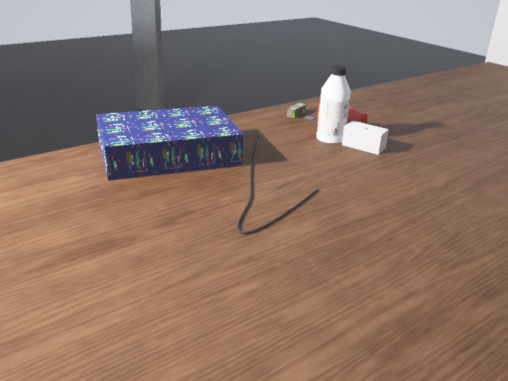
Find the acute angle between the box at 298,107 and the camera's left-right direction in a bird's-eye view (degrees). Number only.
56
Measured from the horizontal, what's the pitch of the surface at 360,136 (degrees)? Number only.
89
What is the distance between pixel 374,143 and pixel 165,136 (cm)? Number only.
41.2
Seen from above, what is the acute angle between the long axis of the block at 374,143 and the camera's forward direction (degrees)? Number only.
58
